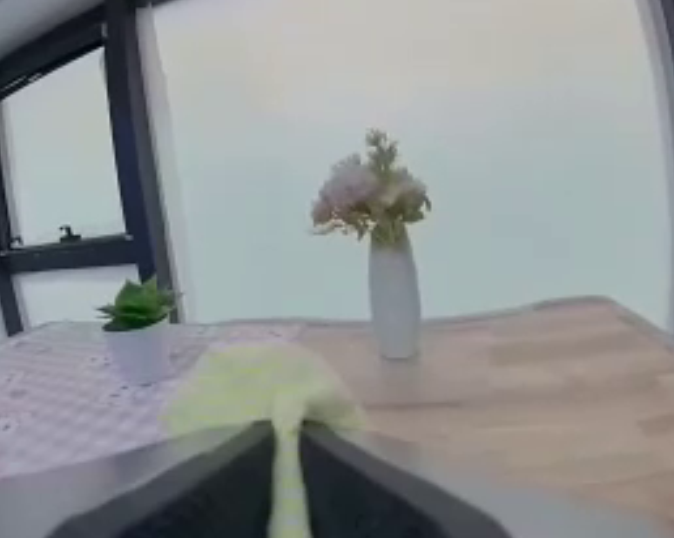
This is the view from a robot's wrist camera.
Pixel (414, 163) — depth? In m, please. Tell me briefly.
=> The estimated depth of pixel (414, 163) from the camera is 1.096 m.
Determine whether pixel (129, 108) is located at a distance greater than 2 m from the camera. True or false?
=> false
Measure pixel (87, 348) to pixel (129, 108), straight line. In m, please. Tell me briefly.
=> Pixel (129, 108) lies at a distance from pixel (87, 348) of about 0.815 m.
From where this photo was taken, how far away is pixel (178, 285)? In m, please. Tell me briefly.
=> The estimated depth of pixel (178, 285) from the camera is 1.352 m.
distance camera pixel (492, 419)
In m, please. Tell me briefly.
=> Seen from the camera, pixel (492, 419) lies at a depth of 0.417 m.
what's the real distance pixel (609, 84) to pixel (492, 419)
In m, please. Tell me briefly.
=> Measured point to point, pixel (609, 84) and pixel (492, 419) are 1.030 m apart.
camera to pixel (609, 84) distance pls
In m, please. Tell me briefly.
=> From the lens, pixel (609, 84) is about 0.931 m away.
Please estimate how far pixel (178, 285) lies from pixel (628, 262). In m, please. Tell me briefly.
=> The Euclidean distance from pixel (178, 285) to pixel (628, 262) measures 1.448 m.
